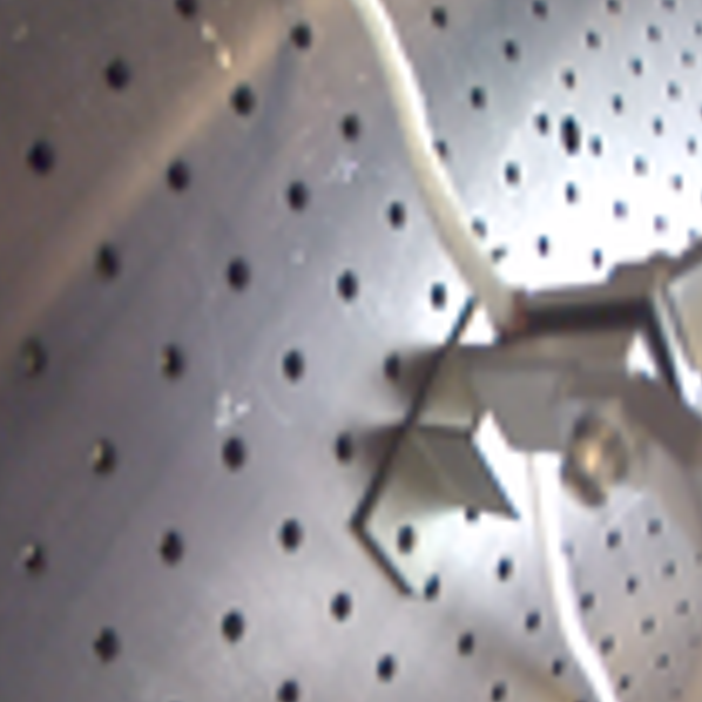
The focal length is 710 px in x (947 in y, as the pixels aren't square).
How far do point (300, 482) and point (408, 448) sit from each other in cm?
3.6

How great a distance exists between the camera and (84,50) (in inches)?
6.12

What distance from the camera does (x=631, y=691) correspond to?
29.8 centimetres

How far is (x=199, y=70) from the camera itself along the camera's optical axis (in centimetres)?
17.3

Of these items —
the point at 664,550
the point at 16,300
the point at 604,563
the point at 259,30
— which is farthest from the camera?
the point at 664,550

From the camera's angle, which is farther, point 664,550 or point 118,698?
point 664,550

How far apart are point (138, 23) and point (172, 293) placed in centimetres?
5.1

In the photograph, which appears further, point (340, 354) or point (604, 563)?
point (604, 563)

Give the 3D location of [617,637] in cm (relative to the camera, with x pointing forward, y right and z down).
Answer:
(28.9, 11.8, 9.5)

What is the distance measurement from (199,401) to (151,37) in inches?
2.75

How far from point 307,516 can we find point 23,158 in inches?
4.05

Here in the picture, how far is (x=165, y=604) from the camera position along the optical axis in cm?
17.0

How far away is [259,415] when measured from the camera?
18.5 centimetres

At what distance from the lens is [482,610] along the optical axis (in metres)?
0.236

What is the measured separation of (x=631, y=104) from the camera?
288mm

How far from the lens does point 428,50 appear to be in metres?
0.218

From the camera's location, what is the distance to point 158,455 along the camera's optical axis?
169mm

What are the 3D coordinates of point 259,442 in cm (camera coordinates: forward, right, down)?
(18.5, -2.4, 1.8)

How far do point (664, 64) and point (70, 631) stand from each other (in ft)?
1.001

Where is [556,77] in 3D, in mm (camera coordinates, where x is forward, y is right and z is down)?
(256, 79, -79)

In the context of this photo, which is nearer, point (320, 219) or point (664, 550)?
point (320, 219)

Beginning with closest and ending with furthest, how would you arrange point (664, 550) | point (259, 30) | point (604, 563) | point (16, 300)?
point (16, 300) → point (259, 30) → point (604, 563) → point (664, 550)

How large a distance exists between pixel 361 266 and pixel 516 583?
0.353ft
